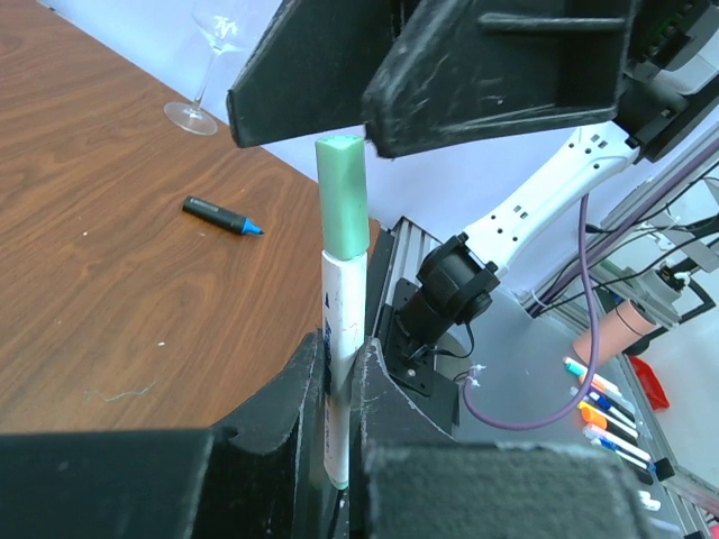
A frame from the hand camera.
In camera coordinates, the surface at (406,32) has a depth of 0.085 m.
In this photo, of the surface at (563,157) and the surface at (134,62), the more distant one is the surface at (134,62).
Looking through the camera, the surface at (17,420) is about 0.286 m away.
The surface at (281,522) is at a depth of 0.067 m.
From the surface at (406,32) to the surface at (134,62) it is 0.849 m.
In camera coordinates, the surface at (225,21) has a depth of 0.603 m.
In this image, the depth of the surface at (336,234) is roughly 0.113 m.
